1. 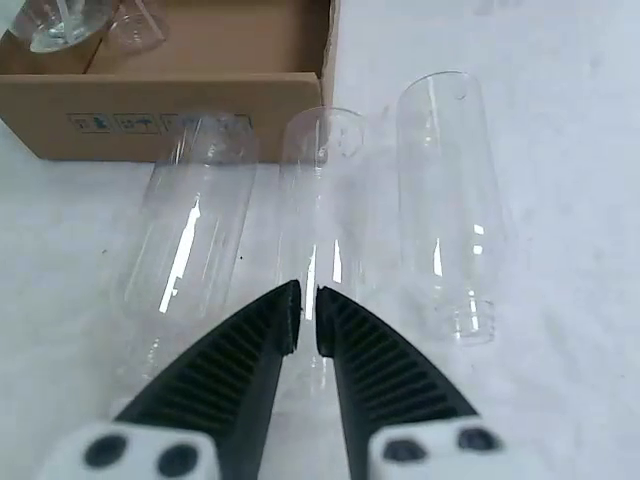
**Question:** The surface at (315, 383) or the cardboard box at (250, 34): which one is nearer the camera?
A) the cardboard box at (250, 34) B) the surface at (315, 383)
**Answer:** B) the surface at (315, 383)

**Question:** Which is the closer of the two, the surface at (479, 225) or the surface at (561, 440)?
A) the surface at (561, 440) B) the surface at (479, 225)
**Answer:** A) the surface at (561, 440)

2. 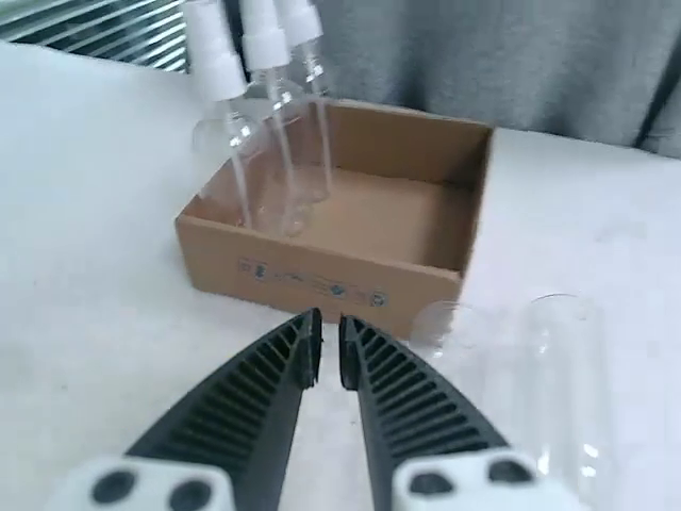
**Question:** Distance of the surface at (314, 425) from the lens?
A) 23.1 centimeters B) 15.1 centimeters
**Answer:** A) 23.1 centimeters

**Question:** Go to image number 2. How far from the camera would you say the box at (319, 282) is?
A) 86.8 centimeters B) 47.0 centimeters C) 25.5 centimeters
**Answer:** C) 25.5 centimeters

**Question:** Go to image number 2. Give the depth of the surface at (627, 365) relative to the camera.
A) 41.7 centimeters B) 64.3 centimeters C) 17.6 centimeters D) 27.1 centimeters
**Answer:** D) 27.1 centimeters

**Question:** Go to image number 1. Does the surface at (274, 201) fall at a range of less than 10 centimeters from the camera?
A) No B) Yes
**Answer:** A) No

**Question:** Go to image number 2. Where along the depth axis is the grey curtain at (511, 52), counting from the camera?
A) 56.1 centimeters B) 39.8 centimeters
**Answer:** B) 39.8 centimeters

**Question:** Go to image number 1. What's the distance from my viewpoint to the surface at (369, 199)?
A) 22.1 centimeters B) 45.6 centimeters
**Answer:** A) 22.1 centimeters

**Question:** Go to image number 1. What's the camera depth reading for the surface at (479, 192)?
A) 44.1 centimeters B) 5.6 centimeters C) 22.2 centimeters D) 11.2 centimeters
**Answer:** C) 22.2 centimeters

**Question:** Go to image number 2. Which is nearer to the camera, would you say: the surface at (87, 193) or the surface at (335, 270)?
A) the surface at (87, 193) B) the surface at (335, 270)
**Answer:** B) the surface at (335, 270)

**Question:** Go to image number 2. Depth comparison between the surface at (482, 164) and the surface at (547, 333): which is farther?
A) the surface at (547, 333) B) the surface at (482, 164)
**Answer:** B) the surface at (482, 164)

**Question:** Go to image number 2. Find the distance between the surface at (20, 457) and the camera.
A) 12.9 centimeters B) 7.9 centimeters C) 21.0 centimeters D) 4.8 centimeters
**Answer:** C) 21.0 centimeters

